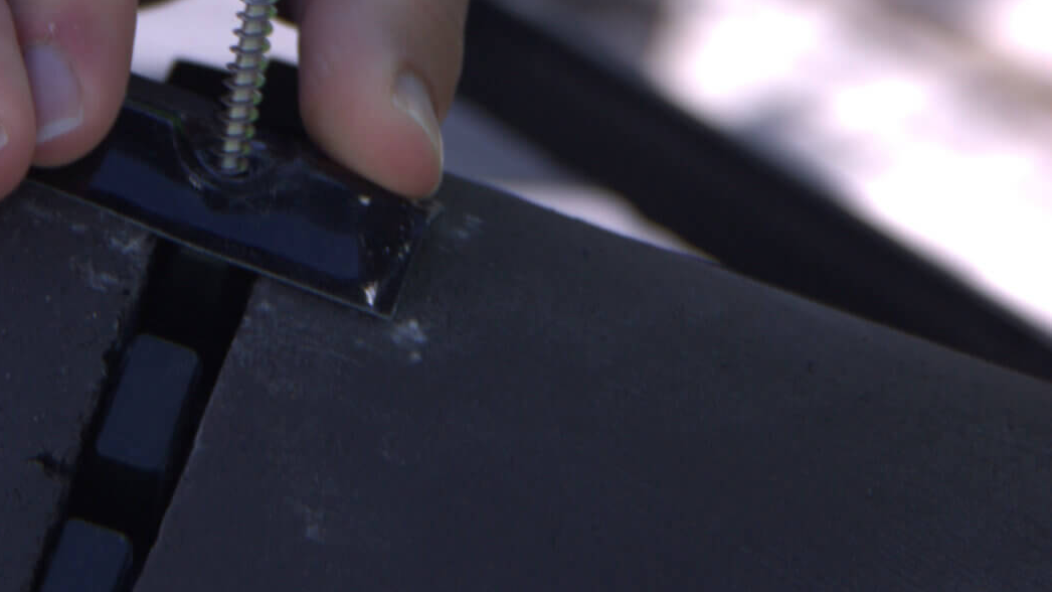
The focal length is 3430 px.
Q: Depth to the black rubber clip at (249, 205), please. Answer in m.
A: around 0.583 m
